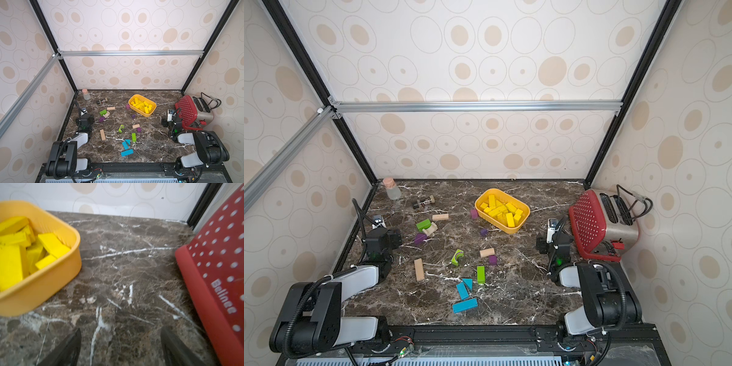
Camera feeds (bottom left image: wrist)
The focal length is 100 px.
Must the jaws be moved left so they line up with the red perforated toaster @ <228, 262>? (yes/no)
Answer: no
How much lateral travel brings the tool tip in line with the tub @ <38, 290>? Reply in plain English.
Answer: Probably 0.112m to the left.
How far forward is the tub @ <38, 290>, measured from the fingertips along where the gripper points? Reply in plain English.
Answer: The tub @ <38, 290>: 0.051m.
